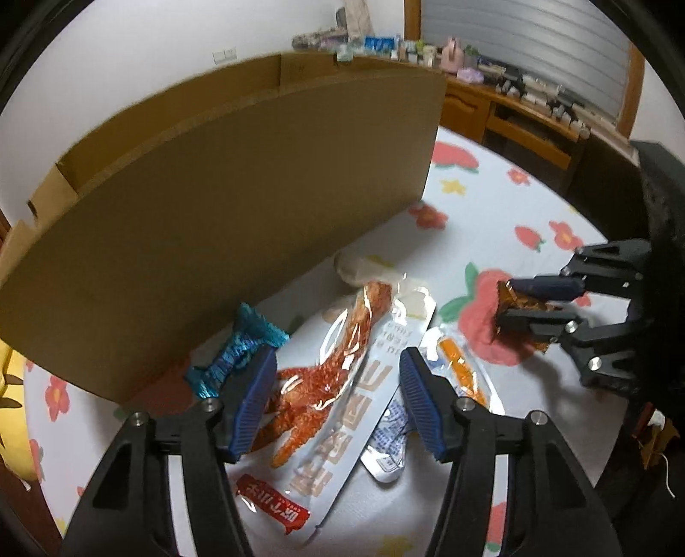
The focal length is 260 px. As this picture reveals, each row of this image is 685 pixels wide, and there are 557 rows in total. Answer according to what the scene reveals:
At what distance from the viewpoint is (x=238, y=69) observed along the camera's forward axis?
21.6 centimetres

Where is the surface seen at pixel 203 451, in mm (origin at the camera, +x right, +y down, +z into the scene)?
(-37, 45, 53)

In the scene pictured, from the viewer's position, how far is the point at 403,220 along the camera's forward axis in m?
0.215

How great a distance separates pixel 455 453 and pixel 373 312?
0.306ft

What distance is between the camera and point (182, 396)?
133 millimetres

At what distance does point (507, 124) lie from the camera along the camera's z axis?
2.721 ft

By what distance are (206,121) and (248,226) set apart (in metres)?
0.058

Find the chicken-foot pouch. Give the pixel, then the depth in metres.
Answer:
[343, 386], 0.122 metres

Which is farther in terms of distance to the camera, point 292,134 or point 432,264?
point 432,264

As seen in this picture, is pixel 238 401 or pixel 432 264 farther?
pixel 432 264

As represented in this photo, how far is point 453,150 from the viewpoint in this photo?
29.6cm

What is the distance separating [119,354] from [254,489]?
10.0 centimetres

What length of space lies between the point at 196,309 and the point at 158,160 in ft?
0.281

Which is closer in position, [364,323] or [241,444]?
[241,444]

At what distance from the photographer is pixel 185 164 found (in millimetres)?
75

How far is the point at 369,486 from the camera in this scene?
0.348 ft

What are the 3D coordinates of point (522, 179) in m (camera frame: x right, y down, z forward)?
(0.236, -0.135, 0.261)

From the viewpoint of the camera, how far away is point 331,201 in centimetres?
14.9
